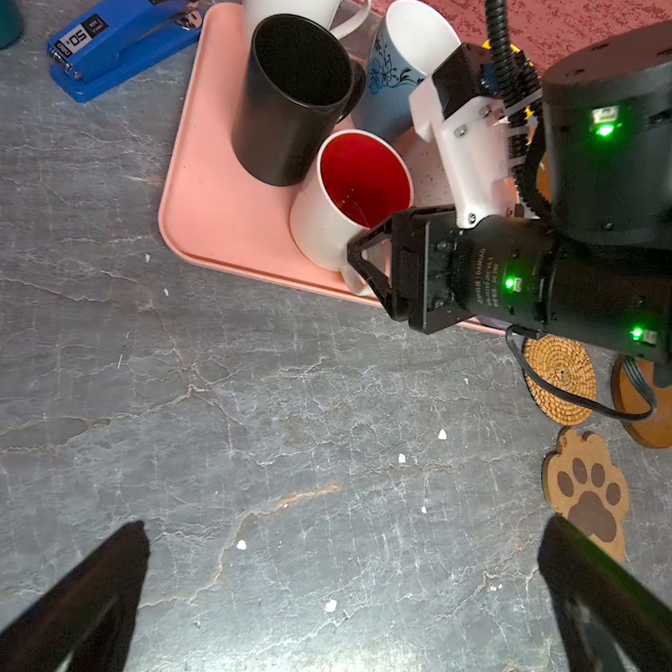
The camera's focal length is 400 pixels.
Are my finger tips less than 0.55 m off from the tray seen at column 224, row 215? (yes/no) Yes.
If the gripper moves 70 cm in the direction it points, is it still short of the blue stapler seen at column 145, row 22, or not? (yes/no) No.
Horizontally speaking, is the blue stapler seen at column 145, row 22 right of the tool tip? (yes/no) No.
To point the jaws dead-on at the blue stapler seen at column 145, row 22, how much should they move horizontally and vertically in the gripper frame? Left 0.158 m, up 0.140 m.
